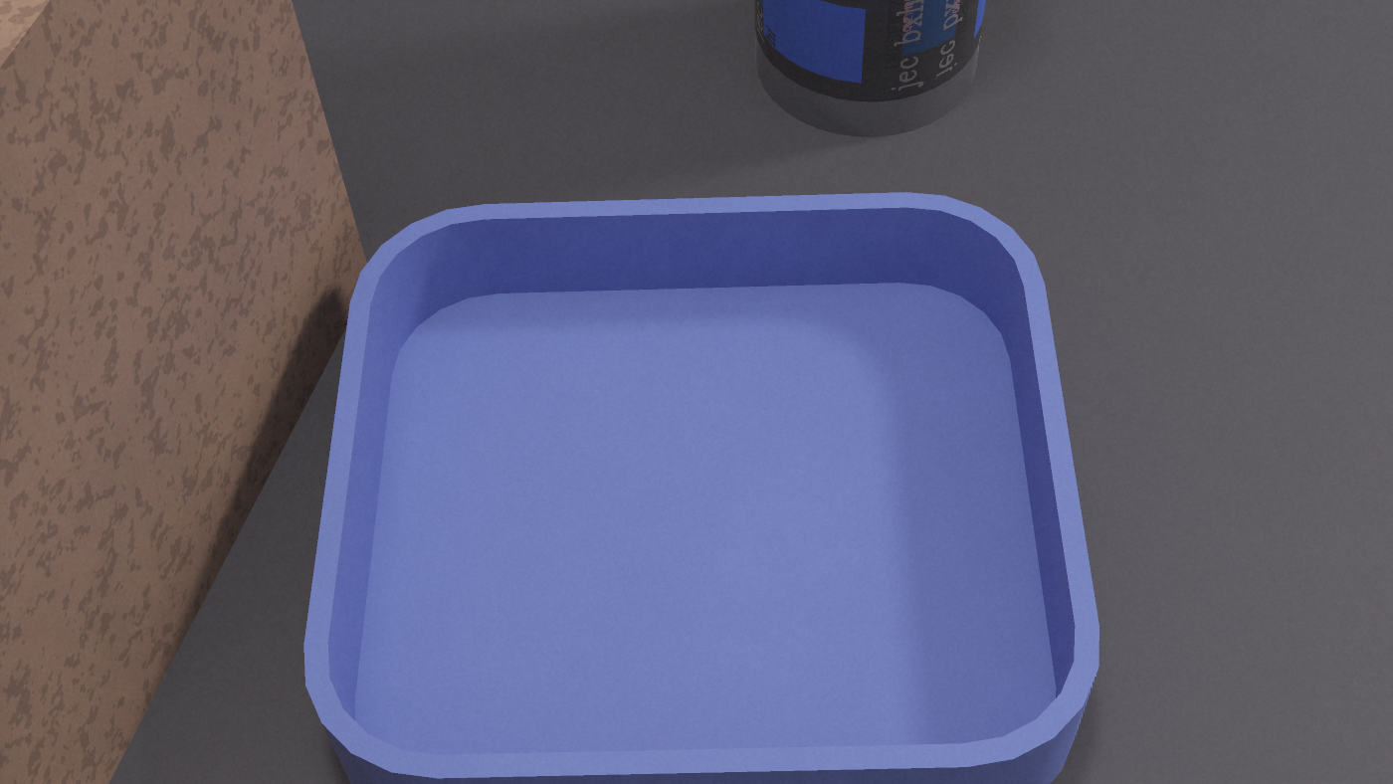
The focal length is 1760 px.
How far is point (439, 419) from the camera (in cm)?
47.4
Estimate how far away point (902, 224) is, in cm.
47.7
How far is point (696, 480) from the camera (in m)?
0.461
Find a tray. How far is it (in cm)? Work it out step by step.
Pixel: (701, 500)
Opposite edges: (325, 488), (1077, 488)
Apparent size = 1077 - 325 = 752 px
True size ≈ 18.0 cm
Distance = focal length × true size / apparent size = 1760 × 18.0 / 752 = 42.1 cm
